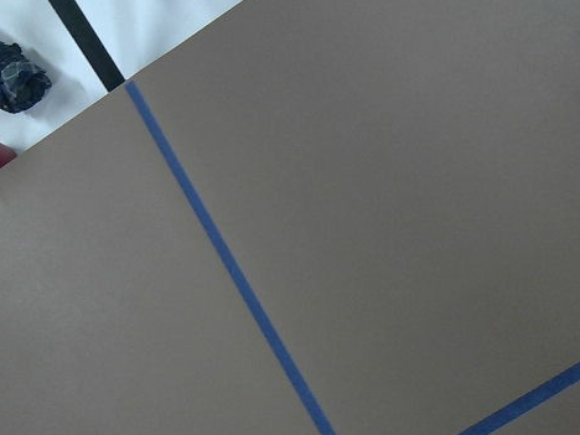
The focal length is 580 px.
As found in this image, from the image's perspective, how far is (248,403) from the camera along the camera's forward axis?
43.2 cm

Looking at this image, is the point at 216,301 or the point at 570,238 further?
the point at 216,301

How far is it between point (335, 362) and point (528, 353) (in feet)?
0.444

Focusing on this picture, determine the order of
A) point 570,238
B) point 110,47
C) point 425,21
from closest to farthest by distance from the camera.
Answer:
point 570,238, point 425,21, point 110,47

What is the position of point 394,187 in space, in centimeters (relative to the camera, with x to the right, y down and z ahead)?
(8.1, -2.3, 44.7)

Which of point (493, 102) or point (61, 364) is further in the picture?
point (61, 364)

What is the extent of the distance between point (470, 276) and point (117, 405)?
29.3 centimetres

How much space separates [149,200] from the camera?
0.497 meters

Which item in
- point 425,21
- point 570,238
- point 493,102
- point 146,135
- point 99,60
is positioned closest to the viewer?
point 570,238

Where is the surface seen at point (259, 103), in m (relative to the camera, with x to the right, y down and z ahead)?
(-0.026, -0.097, 0.494)

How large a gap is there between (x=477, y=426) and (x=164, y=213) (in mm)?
296

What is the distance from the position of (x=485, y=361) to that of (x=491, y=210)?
11.0cm

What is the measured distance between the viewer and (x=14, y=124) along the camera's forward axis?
661 millimetres

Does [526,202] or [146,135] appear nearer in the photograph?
[526,202]

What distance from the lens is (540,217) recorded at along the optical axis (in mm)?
415

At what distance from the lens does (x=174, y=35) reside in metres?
0.646

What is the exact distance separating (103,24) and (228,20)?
22.4 cm

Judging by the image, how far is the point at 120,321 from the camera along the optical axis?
0.475 metres

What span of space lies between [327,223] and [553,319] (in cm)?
17.6

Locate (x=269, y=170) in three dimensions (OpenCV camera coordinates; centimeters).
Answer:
(-1.7, -3.9, 47.6)

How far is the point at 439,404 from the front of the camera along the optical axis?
1.311 ft

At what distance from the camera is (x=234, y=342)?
44.7 centimetres

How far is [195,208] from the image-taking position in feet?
1.586
